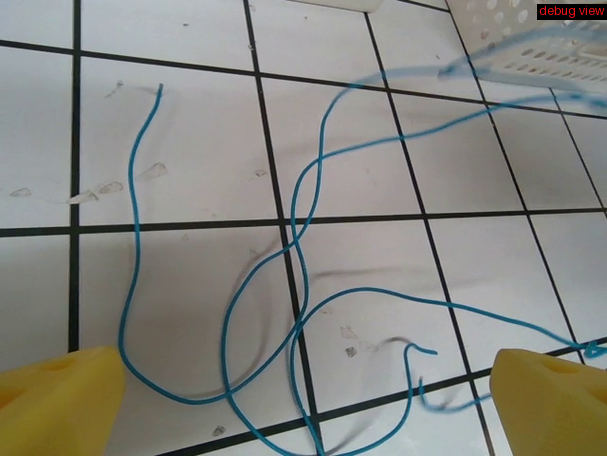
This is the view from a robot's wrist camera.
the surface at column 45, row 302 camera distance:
6.1in
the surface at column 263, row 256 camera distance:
7.7in
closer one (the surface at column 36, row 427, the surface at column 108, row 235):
the surface at column 36, row 427
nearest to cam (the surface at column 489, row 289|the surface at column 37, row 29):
the surface at column 37, row 29
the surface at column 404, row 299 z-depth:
8.6in
